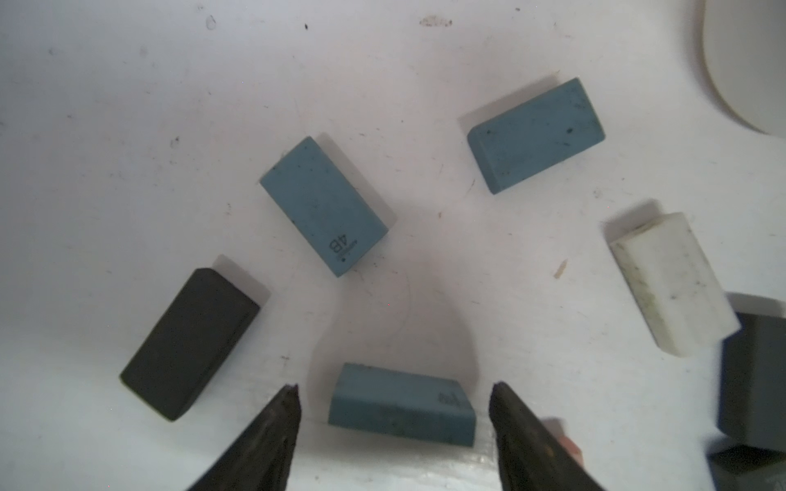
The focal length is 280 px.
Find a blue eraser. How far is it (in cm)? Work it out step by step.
Position in the image: (402, 408)
Endpoints: (333, 392), (476, 416)
Apparent size = sqrt((476 - 333)^2 + (416 - 392)^2) = 145 px
Actual size: about 4.4 cm
Distance = focal length * actual size / apparent size = 280 * 4.4 / 145 = 8.5 cm
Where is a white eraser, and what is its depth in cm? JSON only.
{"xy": [672, 282], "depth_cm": 9.9}
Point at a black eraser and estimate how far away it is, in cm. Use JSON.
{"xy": [190, 343], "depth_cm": 9.8}
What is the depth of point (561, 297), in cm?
10.7
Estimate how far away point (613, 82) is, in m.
0.111
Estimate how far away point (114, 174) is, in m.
0.108
